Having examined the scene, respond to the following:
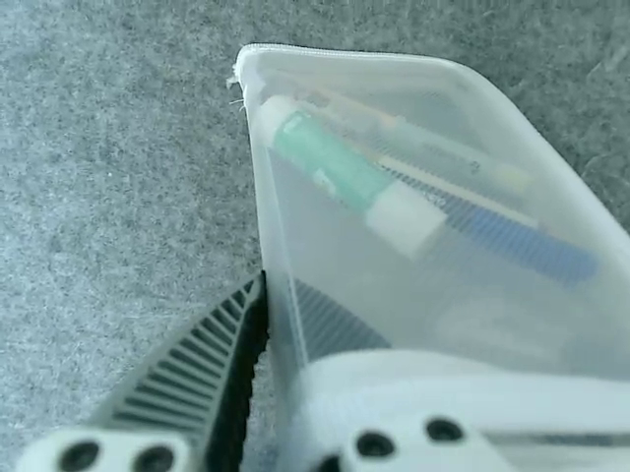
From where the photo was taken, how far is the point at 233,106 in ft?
0.829

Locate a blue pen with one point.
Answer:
(512,237)

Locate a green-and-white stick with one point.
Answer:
(339, 167)

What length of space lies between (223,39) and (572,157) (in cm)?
21.2

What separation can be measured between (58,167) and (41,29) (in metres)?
0.074

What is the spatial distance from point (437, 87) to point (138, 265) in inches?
7.33

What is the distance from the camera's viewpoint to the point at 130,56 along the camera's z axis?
24.5 cm

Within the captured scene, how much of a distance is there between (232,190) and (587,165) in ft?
0.701

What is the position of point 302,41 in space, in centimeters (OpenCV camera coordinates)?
(-0.7, -11.0, 25.1)

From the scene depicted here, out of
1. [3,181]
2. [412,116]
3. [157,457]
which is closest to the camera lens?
[157,457]

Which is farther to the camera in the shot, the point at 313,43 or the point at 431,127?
the point at 313,43

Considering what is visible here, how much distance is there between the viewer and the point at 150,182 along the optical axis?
0.252 m

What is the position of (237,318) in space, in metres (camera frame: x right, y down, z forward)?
(-0.016, 0.017, 0.093)

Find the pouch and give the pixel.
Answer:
(414, 285)

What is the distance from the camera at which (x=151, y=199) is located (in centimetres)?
25.2

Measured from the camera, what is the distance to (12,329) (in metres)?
0.252

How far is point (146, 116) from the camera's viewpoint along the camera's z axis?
0.815 feet

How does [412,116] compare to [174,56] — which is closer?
[412,116]

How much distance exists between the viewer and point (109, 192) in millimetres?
250

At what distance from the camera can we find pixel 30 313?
25.2cm
